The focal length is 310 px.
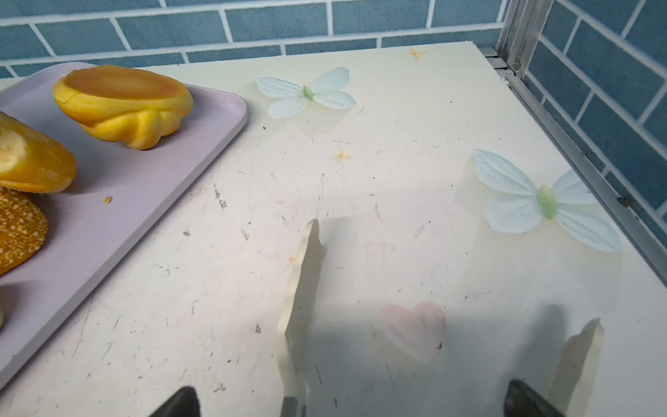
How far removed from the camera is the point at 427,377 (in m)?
0.153

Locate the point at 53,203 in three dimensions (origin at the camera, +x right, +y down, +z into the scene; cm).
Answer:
(-21.3, -0.3, 24.5)

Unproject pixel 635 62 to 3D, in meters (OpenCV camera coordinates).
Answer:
(0.265, -0.120, 0.264)

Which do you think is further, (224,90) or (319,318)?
(224,90)

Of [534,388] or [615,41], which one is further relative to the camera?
[615,41]

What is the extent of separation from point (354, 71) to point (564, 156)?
0.226 metres

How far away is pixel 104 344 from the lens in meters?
0.175

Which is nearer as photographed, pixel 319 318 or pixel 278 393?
pixel 278 393

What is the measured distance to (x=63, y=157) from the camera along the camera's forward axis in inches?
8.79

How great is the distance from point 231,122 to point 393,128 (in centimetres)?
15.4

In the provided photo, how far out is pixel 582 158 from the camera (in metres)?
0.294

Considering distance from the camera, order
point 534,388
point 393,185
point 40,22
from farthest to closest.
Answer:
1. point 40,22
2. point 393,185
3. point 534,388

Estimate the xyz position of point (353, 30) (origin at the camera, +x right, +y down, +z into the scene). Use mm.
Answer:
(27, -208, 397)

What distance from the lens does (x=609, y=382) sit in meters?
0.146

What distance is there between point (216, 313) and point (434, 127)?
0.756 ft

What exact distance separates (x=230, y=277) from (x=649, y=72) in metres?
0.368

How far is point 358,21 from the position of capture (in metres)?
0.390

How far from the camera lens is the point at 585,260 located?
0.190m

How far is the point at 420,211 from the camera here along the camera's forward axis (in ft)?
0.733

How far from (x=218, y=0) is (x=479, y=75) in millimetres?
305

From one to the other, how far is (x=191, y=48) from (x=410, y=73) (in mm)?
271

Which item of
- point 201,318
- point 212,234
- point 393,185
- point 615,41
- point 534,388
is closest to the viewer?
point 534,388

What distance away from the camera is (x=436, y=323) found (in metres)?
0.171
